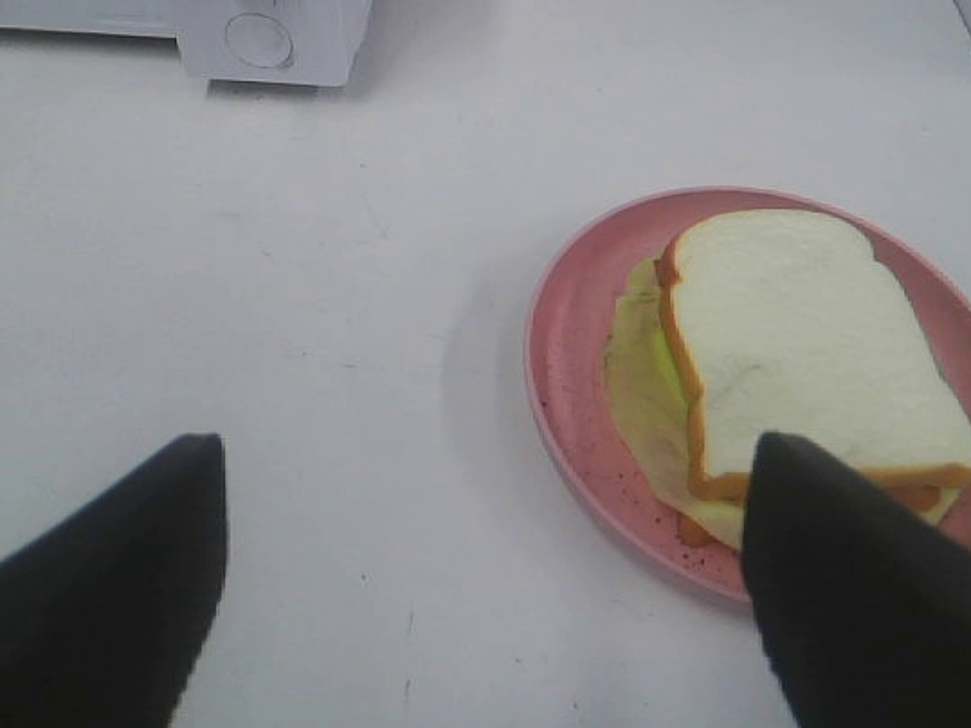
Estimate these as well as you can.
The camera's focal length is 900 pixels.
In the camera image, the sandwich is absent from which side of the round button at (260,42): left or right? Left
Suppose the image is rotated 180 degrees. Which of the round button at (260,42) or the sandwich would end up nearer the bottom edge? The round button
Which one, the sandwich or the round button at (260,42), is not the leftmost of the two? The sandwich
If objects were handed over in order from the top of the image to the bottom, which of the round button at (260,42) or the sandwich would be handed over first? The round button
